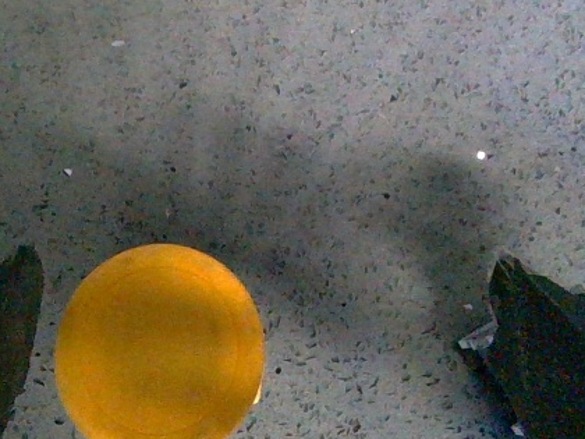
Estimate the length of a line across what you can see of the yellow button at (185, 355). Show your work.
Physical size ~ 3.7 cm
Endpoints: (55, 355), (265, 355)
Size in pixels = 265 - 55 = 210 px
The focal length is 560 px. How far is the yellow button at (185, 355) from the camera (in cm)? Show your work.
Depth = focal length * physical size / size in pixels = 560 * 3.7 / 210 = 9.9 cm
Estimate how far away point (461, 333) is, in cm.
17.3
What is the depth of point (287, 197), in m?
0.189
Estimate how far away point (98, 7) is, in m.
0.226
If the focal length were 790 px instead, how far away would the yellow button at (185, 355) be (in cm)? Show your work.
Depth = focal length * physical size / size in pixels = 790 * 3.7 / 210 = 13.9 cm
